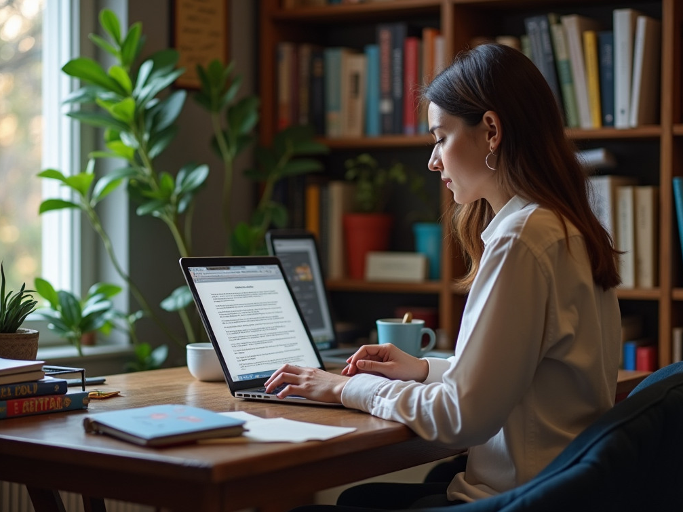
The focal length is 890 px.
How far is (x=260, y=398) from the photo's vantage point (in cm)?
159

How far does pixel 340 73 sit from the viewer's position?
121 inches

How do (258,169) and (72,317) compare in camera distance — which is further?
(258,169)

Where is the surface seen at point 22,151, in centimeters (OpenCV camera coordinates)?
(-90, -30, 252)

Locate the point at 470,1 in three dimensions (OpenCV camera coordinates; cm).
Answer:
(41, -80, 280)

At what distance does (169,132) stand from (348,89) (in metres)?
0.78

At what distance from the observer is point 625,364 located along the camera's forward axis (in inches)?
105

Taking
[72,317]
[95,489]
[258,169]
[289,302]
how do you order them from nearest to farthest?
[95,489]
[289,302]
[72,317]
[258,169]

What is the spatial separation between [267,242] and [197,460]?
1055mm

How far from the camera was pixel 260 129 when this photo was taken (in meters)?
3.15

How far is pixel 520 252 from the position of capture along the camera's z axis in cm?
131

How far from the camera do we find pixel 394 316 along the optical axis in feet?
10.4

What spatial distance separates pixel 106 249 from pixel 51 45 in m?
0.61

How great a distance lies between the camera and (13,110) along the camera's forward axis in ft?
8.20

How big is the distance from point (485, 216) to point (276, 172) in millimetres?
1222

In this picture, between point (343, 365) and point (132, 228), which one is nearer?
point (343, 365)

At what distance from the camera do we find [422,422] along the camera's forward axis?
134 cm

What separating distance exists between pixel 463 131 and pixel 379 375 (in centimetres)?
48

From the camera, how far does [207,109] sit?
106 inches

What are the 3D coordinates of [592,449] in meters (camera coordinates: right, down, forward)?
(0.32, 0.25, 1.14)

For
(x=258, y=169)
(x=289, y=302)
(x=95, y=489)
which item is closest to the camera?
(x=95, y=489)

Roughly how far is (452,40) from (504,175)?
144 centimetres

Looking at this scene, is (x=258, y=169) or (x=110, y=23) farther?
(x=258, y=169)
